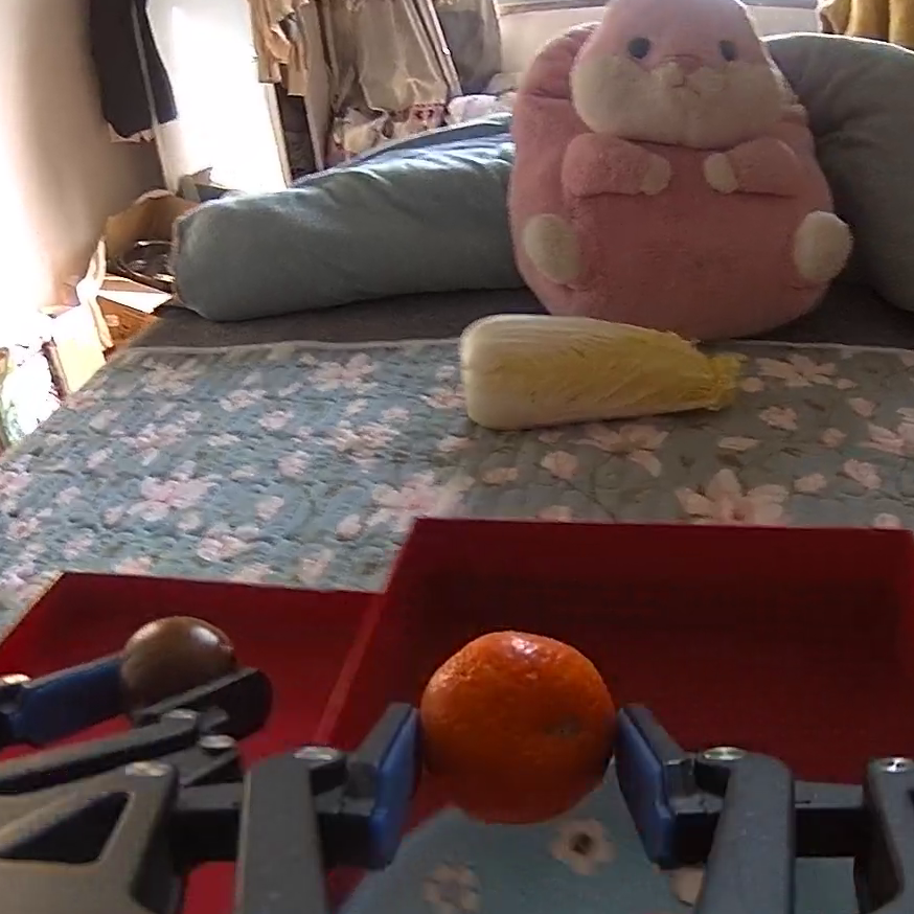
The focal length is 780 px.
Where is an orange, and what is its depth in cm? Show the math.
Location: (516, 725)
Endpoints: (420, 726), (616, 726)
Size in pixels = 616 - 420 = 196 px
Physical size ≈ 3.4 cm
Distance from the camera = focal length * physical size / size in pixels = 780 * 3.4 / 196 = 13.5 cm
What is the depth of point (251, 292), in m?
0.818
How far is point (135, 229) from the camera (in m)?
1.928
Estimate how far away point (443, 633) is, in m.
0.380
